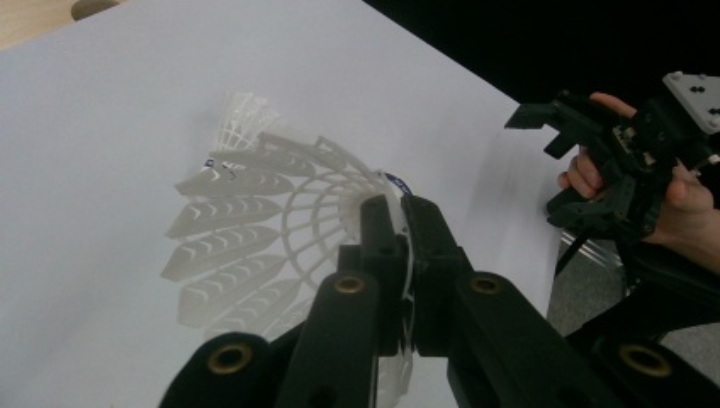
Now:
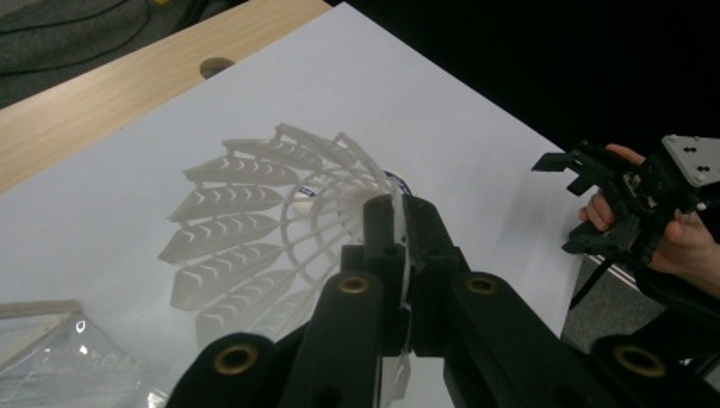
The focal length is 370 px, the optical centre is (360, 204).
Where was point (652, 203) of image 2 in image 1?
[650, 160]
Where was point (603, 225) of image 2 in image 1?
[589, 191]
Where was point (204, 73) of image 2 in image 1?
[75, 16]
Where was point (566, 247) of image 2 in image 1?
[551, 219]
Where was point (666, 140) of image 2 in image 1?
[669, 78]
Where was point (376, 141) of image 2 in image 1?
[314, 102]
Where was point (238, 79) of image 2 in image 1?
[125, 22]
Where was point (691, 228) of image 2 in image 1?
[695, 188]
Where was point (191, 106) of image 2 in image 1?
[49, 54]
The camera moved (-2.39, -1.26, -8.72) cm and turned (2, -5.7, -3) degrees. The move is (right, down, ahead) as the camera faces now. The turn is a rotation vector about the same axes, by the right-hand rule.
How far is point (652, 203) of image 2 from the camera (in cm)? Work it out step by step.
Same point in image 1: (650, 160)
Lens distortion: small
With the camera's turn undone = (650, 160) rotated by (-2, 5.7, 3) degrees = (715, 187)
Shift in x = 715 - 652 = 63 px
Pixels from centre = 715 - 360 = 355 px
Depth = (focal length * move right - pixels from centre * move ahead) / shift = (370 * (-2.39) - 355 * (-8.72)) / 63 = (-884.3 - (-3095.6)) / 63 = 2211.3 / 63 = 35.1 cm
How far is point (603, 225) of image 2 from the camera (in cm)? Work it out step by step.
Same point in image 1: (589, 191)
Lens distortion: small
With the camera's turn undone = (589, 191) rotated by (-2, 5.7, 3) degrees = (643, 217)
Shift in x = 643 - 603 = 40 px
Pixels from centre = 643 - 360 = 283 px
Depth = (focal length * move right - pixels from centre * move ahead) / shift = (370 * (-2.39) - 283 * (-8.72)) / 40 = (-884.3 - (-2467.76)) / 40 = 1583.46 / 40 = 39.6 cm
